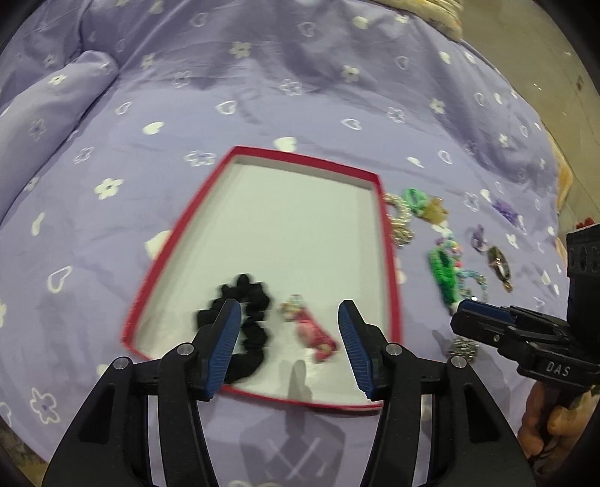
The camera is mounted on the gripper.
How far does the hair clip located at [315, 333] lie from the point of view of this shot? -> 17.0 centimetres
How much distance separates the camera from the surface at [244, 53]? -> 34.8 centimetres
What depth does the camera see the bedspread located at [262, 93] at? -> 37.9 centimetres
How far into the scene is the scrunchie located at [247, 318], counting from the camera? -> 16.8 centimetres
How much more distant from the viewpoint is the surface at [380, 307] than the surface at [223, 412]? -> 7.3 centimetres
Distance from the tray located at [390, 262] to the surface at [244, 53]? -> 47.6 centimetres
